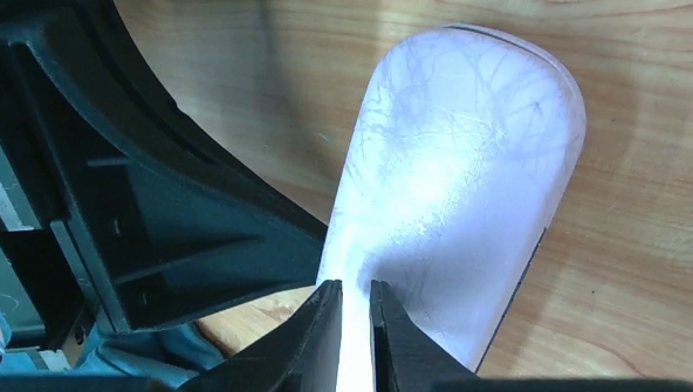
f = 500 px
Query: Which has the larger depth value, the surface at <313, 18> or the surface at <371, 143>?
Result: surface at <313, 18>
Query: Could you estimate how far the surface at <656, 329> is from the camera in centimetres?
Result: 14.4
Query: What depth does the camera see the surface at <575, 187> at in centimetres?
Result: 14.9
Query: What's the camera depth reading for the surface at <215, 218> in centimetres?
Result: 16.5
Query: Checking: how far is the surface at <663, 180> from my camera right now in centimetres?
Result: 13.4
